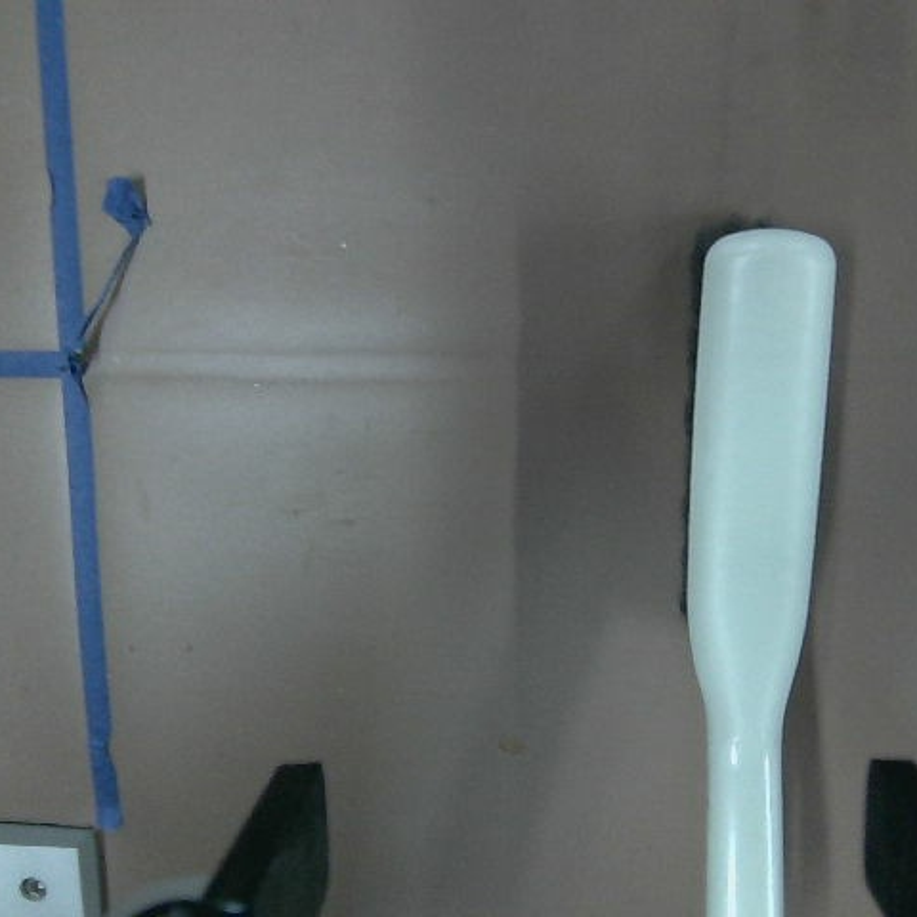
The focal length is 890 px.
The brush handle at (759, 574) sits 27.6 centimeters from the camera.
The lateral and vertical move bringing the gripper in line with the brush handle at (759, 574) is 5.7 centimeters to the right and 0.9 centimeters up.
